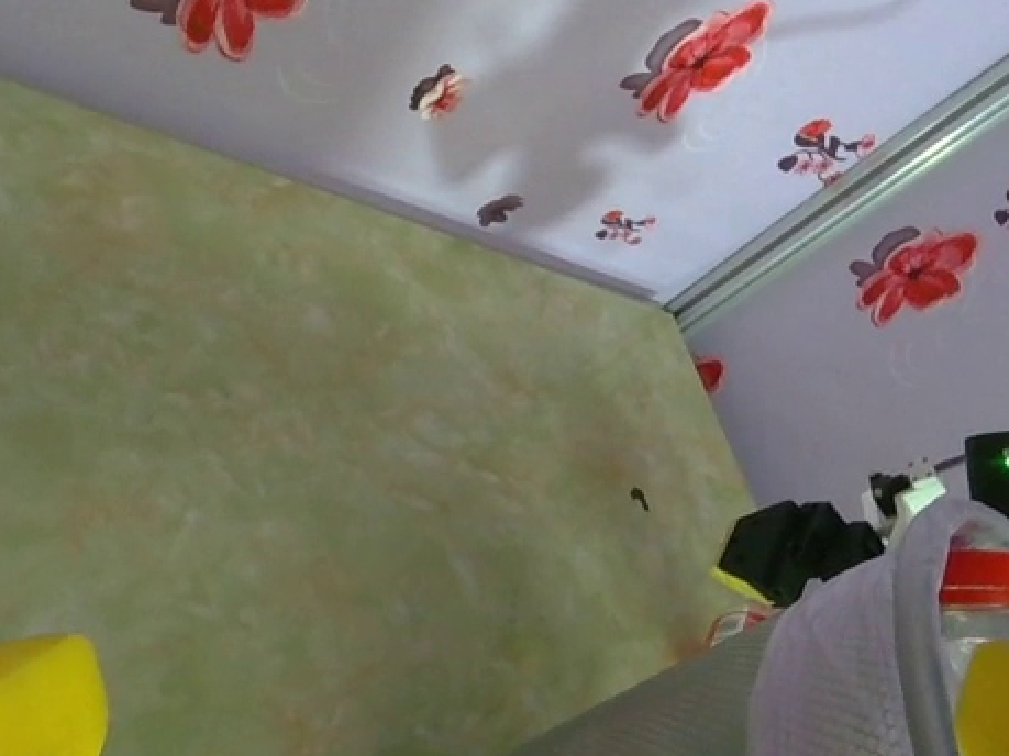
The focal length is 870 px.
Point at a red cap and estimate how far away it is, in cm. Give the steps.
Position in the image: (981, 576)
Edges: (983, 550), (983, 607)
Size in pixels = 607 - 550 = 57 px
Real size ~ 1.9 cm
Distance from the camera = focal length * real size / size in pixels = 870 * 1.9 / 57 = 29.0 cm
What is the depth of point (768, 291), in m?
0.912
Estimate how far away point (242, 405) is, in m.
0.458
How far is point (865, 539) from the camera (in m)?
0.495
